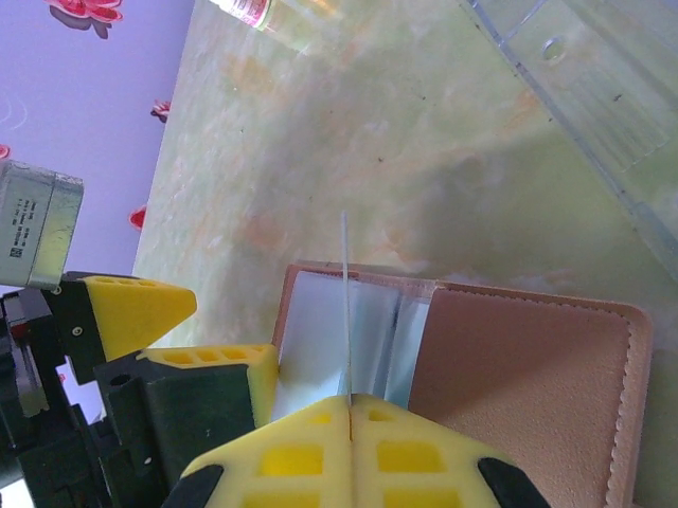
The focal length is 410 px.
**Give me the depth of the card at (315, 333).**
17.0 cm.

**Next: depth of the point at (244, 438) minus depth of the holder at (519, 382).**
-3.0 cm.

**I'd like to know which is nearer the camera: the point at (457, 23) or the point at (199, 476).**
The point at (199, 476).

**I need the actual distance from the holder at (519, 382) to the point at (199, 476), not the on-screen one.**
7.8 cm.

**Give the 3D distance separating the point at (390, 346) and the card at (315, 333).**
4.2 cm.

